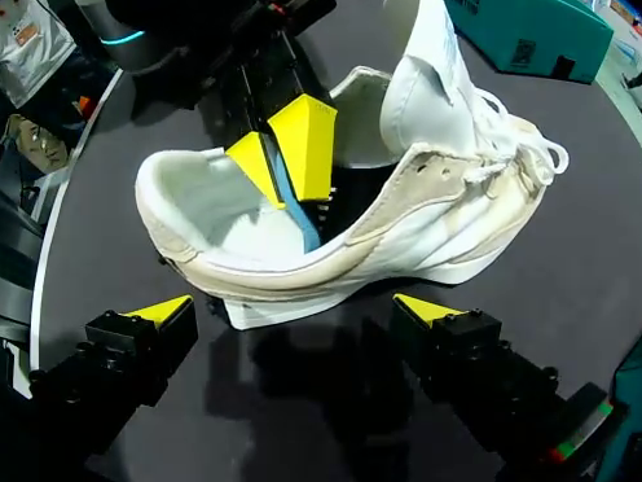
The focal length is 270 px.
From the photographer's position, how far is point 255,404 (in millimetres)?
161

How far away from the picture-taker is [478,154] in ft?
0.340

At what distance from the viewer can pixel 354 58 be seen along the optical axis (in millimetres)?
283

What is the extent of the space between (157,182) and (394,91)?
0.299 feet

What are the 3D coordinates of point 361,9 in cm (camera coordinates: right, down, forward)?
(8.3, -38.9, 34.4)

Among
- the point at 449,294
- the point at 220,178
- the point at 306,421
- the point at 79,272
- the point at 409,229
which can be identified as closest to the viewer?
the point at 409,229

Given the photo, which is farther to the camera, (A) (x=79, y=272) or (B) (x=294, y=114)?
(A) (x=79, y=272)

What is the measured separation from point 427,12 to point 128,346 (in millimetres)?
139

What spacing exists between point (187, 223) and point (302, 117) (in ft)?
0.200

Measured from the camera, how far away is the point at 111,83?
34.7 cm

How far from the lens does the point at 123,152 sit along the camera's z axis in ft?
0.855

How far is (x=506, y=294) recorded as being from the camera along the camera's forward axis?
0.568 feet

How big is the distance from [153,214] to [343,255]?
0.074 meters

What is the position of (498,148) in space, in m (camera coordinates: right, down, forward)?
(0.094, -0.043, 0.115)

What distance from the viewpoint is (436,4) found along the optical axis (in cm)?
6.1

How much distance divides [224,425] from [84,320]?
0.556 ft

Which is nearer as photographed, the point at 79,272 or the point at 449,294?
the point at 449,294

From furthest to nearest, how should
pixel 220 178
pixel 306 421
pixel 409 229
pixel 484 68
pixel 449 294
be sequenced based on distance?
pixel 484 68
pixel 449 294
pixel 306 421
pixel 220 178
pixel 409 229

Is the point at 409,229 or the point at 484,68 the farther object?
the point at 484,68

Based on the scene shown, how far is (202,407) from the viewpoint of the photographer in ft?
0.525

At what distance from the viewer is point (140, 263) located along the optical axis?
205 mm

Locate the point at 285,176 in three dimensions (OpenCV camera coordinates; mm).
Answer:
(-14, -25, 106)

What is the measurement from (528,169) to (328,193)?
0.136 meters
